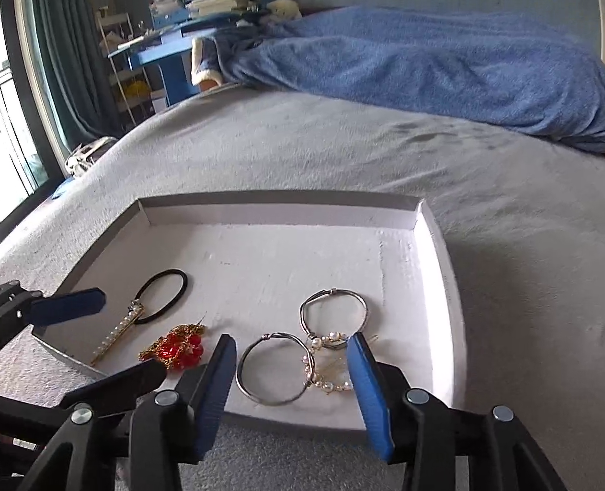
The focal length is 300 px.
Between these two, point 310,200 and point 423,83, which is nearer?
point 310,200

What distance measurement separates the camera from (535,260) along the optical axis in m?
0.224

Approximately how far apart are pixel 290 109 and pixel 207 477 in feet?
2.267

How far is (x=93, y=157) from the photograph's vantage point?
1.244 metres

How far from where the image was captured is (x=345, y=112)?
2.002ft

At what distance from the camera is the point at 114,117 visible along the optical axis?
160.7 cm

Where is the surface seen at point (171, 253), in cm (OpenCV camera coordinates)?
(-12.5, 0.6, 26.3)

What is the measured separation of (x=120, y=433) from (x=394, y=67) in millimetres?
869

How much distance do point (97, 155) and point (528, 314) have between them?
69.07 inches

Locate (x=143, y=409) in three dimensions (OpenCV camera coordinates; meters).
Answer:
(-0.044, 0.045, 0.064)

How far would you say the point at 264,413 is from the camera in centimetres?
14.6

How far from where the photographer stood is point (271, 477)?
117 millimetres

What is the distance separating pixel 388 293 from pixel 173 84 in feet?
6.388

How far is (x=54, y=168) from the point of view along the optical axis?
1459mm

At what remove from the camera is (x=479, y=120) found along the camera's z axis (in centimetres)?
61.0

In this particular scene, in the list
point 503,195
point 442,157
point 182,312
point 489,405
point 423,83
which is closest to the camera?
point 489,405

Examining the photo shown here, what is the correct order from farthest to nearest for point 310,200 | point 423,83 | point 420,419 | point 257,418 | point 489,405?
point 423,83 > point 310,200 > point 489,405 > point 257,418 > point 420,419

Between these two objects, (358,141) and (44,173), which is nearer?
(358,141)

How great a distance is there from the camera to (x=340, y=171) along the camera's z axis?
37.0 centimetres

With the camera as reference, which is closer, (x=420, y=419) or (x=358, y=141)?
(x=420, y=419)

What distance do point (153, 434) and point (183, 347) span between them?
124 millimetres

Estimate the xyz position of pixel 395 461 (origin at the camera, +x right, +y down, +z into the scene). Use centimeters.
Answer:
(2.5, 5.4, 5.8)

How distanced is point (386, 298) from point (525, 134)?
2.292ft
